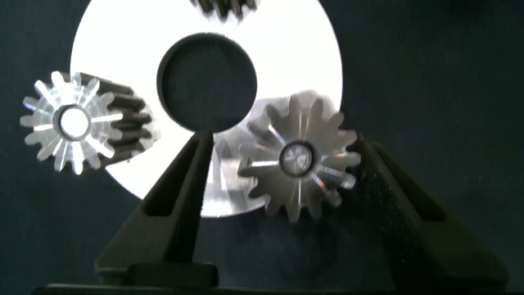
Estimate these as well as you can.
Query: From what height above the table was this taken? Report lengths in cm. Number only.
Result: 14.7
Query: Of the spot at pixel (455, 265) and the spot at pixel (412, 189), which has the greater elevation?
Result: spot at pixel (455, 265)
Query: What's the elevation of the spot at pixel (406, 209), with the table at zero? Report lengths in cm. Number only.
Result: 7.0
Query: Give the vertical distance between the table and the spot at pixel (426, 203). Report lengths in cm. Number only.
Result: 6.6
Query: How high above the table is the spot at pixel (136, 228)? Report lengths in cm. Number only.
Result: 7.6
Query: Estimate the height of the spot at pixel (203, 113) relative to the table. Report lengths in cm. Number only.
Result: 0.0
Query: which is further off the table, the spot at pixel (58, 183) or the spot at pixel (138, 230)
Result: spot at pixel (138, 230)
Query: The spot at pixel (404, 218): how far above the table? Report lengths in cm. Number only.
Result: 7.1
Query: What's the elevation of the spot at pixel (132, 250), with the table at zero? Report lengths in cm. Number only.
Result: 8.2
